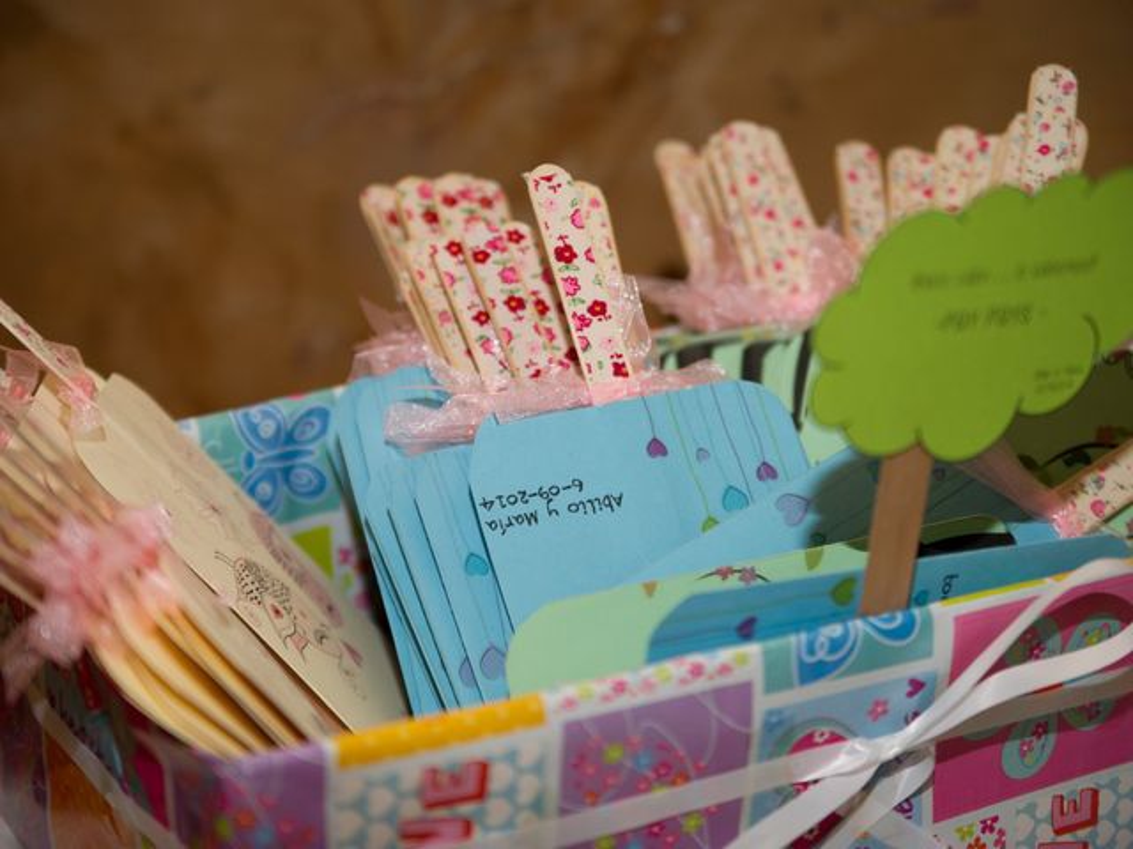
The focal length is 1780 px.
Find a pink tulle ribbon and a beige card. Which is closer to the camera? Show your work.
Pink tulle ribbon: at (756, 299), depth ≈ 67.5 cm
Beige card: at (243, 556), depth ≈ 52.6 cm
Comparison: 52.6 < 67.5
Answer: beige card
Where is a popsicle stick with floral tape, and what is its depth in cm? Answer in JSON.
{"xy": [579, 276], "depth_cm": 55.0}
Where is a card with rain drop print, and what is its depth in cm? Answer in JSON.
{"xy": [624, 483], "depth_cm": 53.5}
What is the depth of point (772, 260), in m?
0.67
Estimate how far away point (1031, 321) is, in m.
0.45
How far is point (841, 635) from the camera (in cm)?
45.4
